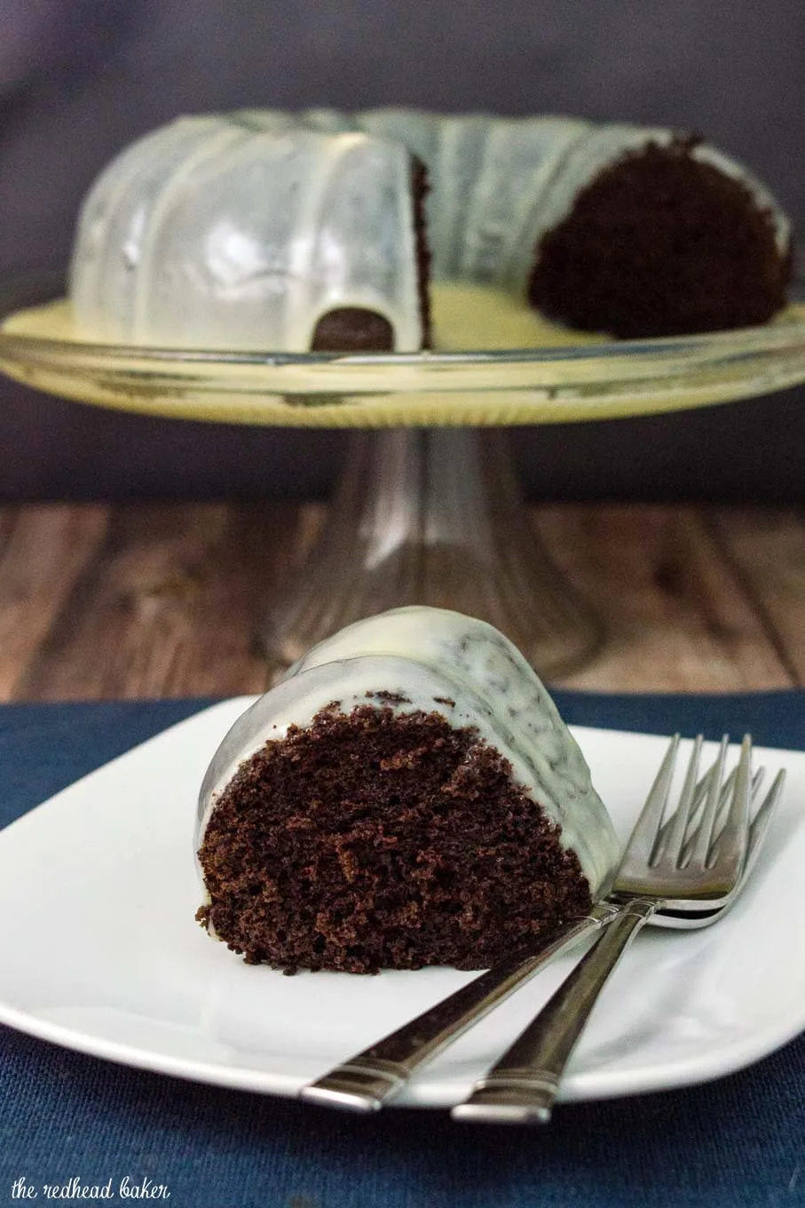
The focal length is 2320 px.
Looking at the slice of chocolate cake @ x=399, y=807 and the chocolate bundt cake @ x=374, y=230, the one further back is the chocolate bundt cake.
